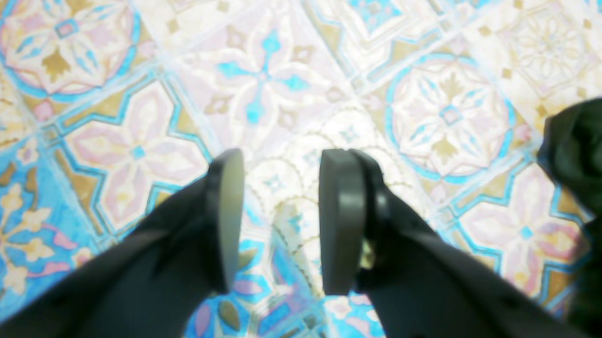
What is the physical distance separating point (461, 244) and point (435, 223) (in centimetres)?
2.1

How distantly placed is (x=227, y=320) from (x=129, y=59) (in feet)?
0.561

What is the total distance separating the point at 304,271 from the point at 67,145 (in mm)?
161

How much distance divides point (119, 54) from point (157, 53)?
2.3cm

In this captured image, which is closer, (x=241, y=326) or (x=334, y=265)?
(x=334, y=265)

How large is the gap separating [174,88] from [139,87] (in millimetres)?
21

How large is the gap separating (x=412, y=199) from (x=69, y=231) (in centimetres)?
20.6

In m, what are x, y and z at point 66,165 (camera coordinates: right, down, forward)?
(-0.140, -0.002, 0.200)

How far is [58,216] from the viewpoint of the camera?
0.635ft

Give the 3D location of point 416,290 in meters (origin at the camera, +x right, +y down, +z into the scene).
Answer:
(0.026, 0.028, 0.076)

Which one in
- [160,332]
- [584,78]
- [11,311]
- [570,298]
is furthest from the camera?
[584,78]

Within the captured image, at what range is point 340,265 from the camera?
9.4 cm

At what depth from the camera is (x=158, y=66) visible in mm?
217

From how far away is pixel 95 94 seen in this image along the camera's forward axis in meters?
0.210

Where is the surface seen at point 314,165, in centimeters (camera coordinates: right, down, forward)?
(0.8, -0.2, 21.3)

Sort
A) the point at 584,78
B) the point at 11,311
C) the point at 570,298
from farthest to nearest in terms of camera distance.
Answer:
the point at 584,78, the point at 570,298, the point at 11,311

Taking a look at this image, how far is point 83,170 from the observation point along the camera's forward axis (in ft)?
0.657

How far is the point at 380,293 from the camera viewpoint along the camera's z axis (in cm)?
9.3

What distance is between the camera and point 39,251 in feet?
0.617

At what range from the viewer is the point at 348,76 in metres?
0.227

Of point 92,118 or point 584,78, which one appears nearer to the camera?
point 92,118

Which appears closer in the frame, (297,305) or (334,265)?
(334,265)

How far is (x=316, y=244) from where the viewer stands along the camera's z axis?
0.203 metres
